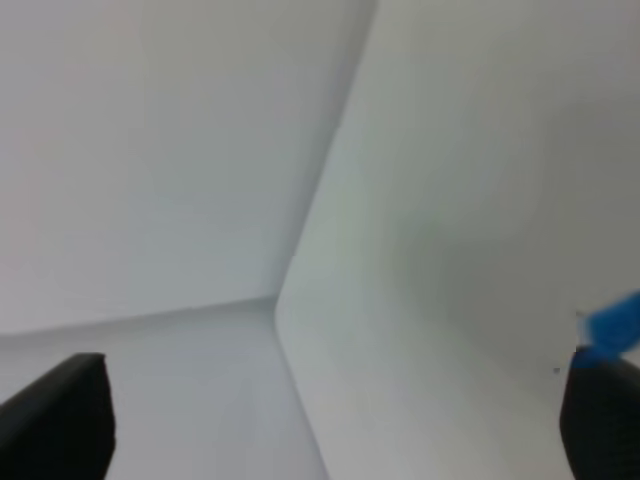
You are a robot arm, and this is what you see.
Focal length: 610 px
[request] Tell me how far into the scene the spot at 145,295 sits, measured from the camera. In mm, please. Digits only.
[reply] 603
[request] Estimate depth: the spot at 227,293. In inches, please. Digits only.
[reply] 25.7
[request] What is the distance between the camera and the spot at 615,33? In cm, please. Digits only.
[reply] 20.8
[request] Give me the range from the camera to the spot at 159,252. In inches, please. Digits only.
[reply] 22.1
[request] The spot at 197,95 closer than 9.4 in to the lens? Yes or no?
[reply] No.
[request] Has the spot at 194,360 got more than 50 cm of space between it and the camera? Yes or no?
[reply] Yes.
